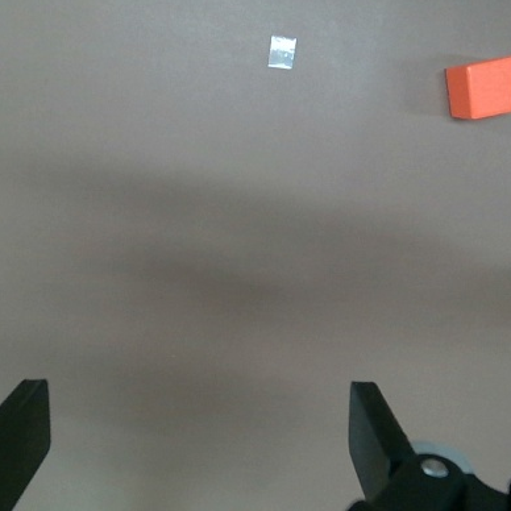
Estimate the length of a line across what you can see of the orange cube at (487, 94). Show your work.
Actual span ≈ 4.8 cm
Endpoints: (481, 62), (491, 114)
Span in the image = √((491 − 481)² + (114 − 62)²) = 53 px
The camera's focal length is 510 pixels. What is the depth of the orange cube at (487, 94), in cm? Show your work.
Depth = focal length × actual span ÷ span in the image = 510 × 4.8 ÷ 53 = 46.2 cm
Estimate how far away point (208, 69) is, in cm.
50.7
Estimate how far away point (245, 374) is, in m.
0.57
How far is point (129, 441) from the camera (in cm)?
58.6
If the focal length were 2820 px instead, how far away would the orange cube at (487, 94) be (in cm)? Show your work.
Depth = focal length × actual span ÷ span in the image = 2820 × 4.8 ÷ 53 = 255.4 cm
